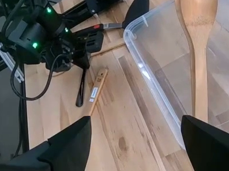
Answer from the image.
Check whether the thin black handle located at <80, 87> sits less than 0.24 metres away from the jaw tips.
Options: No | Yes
No
